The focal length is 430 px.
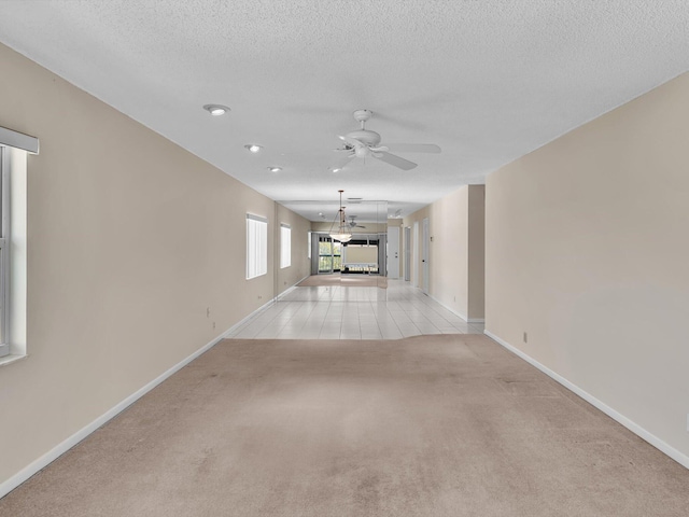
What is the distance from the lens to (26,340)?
7.76ft

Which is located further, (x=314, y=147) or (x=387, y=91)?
(x=314, y=147)

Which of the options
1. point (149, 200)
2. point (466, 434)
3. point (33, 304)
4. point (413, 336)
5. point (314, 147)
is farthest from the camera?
point (413, 336)

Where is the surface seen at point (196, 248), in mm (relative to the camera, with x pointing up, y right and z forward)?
(119, -1725, 4957)

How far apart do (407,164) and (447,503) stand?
2.58 m

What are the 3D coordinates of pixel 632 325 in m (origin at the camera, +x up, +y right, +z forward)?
(-0.48, 2.03, 3.00)

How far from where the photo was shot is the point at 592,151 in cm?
350

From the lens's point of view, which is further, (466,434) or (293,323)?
(293,323)

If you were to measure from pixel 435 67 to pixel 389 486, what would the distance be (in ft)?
7.76

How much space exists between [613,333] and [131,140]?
13.4 feet

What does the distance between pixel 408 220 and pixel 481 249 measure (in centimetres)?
656

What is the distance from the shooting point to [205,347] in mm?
5207

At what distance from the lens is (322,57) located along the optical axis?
2352 mm

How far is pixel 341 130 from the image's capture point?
383 cm

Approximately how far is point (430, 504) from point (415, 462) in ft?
1.33

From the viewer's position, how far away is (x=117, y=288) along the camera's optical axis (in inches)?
129

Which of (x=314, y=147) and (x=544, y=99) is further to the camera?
(x=314, y=147)

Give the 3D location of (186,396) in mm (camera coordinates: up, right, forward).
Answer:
(-1182, -1347, 3635)

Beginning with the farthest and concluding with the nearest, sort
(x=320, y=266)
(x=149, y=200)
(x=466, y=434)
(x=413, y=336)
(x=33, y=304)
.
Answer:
1. (x=320, y=266)
2. (x=413, y=336)
3. (x=149, y=200)
4. (x=466, y=434)
5. (x=33, y=304)

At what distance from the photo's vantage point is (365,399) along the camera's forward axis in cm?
360

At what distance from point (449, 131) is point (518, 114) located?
0.67m

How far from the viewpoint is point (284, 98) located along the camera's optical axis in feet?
9.90

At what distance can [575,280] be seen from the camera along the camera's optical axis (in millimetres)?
3746
